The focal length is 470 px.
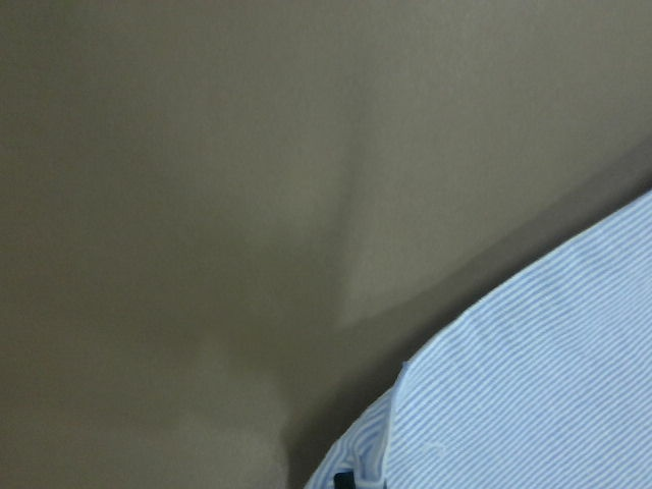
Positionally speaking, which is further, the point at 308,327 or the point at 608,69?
the point at 608,69

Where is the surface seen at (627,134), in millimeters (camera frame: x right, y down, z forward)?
(120, -45, 189)

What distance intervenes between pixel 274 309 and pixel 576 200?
12.4 cm

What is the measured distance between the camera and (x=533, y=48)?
175 mm

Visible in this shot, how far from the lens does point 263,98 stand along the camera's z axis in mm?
152

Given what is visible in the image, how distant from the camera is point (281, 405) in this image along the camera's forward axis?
163 mm

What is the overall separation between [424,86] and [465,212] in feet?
0.15

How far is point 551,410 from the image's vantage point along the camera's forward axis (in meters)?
0.18

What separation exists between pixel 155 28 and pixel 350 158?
7.2 cm

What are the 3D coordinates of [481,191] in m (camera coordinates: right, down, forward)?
(0.057, -0.021, 0.174)

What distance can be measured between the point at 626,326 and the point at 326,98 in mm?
144

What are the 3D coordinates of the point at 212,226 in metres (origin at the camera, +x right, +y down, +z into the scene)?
(-0.037, -0.007, 0.152)

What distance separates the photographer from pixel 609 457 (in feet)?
0.61

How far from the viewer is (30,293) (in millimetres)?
141

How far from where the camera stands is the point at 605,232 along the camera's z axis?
0.18 meters

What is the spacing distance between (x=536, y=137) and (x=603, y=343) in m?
0.08

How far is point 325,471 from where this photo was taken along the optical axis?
15.0 cm

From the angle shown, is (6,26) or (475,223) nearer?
(6,26)

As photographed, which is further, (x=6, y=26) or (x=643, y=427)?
(x=643, y=427)

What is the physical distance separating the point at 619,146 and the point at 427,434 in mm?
136

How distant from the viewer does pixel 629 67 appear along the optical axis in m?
0.19
